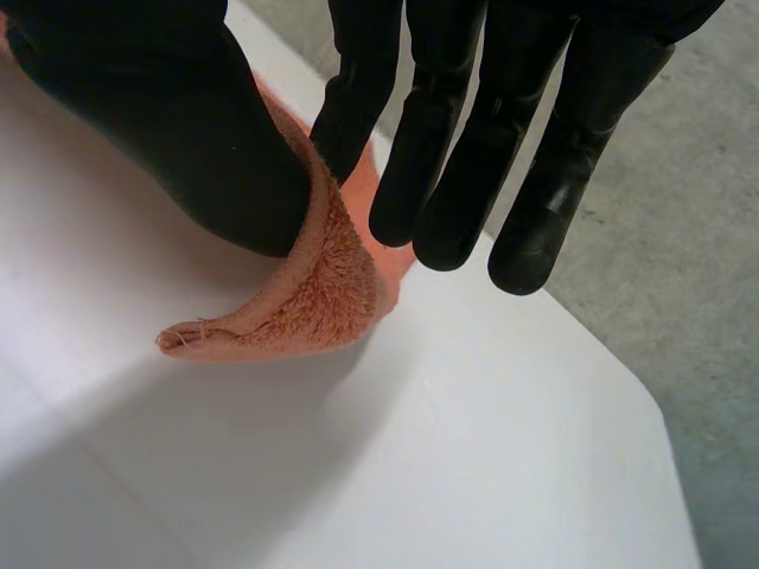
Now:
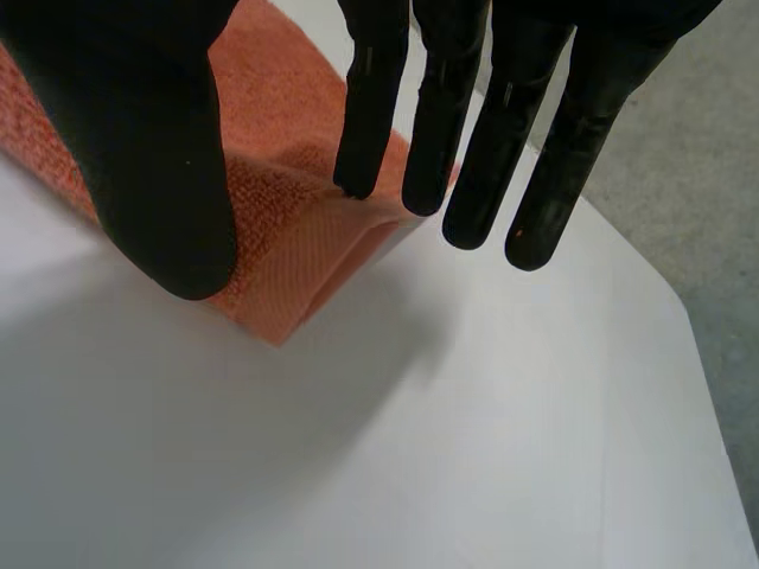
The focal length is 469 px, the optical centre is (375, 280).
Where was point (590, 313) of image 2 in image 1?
[567, 464]
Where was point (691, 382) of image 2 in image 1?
[669, 514]
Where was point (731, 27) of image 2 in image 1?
[682, 162]
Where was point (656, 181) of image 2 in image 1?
[627, 292]
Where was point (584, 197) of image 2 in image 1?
[560, 303]
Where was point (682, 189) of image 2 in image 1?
[651, 299]
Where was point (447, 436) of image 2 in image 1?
out of view
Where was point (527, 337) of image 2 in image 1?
[507, 523]
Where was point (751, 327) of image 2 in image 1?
[725, 429]
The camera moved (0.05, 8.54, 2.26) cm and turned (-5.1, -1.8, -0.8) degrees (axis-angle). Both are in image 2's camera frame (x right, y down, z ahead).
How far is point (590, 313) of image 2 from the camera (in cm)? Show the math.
Match in image 1: (567, 464)
Lens distortion: small
With the camera's turn undone = (567, 464) rotated by (5.1, 1.8, 0.8) degrees = (576, 422)
Parallax in y = 422 - 313 = 109 px
Pixels from centre = 422 - 280 = 142 px
Depth = (focal length × move down - pixels from centre × move ahead) / parallax = (469 × 8.54 - 142 × 2.26) / 109 = (4005.26 - 320.92) / 109 = 3684.34 / 109 = 33.8 cm
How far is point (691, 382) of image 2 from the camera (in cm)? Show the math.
Match in image 1: (669, 514)
Lens distortion: small
With the camera's turn undone = (669, 514) rotated by (5.1, 1.8, 0.8) degrees = (675, 472)
Parallax in y = 472 - 382 = 90 px
Pixels from centre = 472 - 280 = 192 px
Depth = (focal length × move down - pixels from centre × move ahead) / parallax = (469 × 8.54 - 192 × 2.26) / 90 = (4005.26 - 433.92) / 90 = 3571.34 / 90 = 39.7 cm
